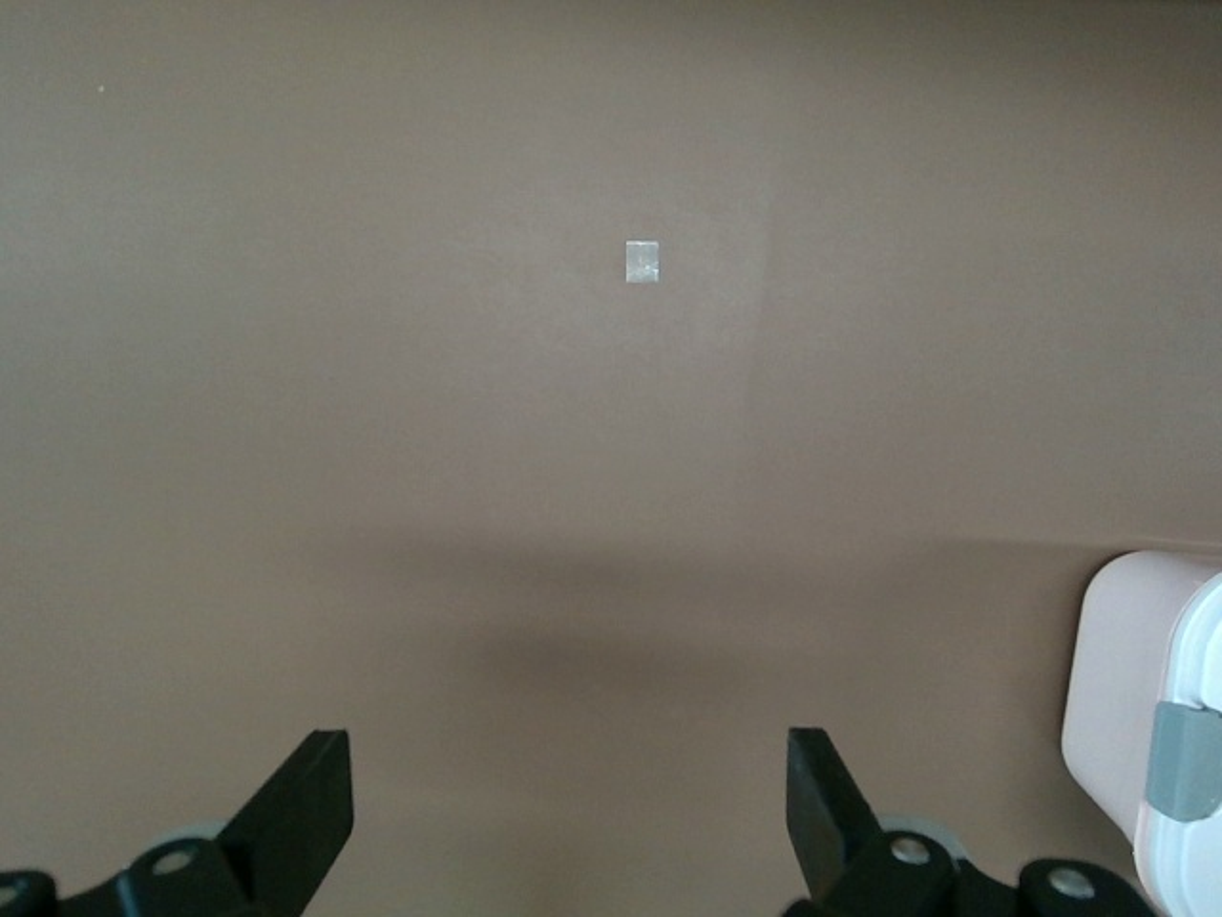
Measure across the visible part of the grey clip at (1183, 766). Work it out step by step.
Physical size ≈ 6.8 cm
Opposite edges: (1183, 705), (1183, 820)
Size in pixels = 820 − 705 = 115 px
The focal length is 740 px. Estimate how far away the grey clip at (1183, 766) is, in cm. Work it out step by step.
Depth = focal length × physical size ÷ size in pixels = 740 × 6.8 ÷ 115 = 43.8 cm
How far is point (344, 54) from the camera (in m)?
0.54
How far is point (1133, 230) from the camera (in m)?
0.54
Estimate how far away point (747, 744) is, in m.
0.60
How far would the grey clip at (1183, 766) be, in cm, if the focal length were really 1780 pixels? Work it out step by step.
Depth = focal length × physical size ÷ size in pixels = 1780 × 6.8 ÷ 115 = 105.3 cm
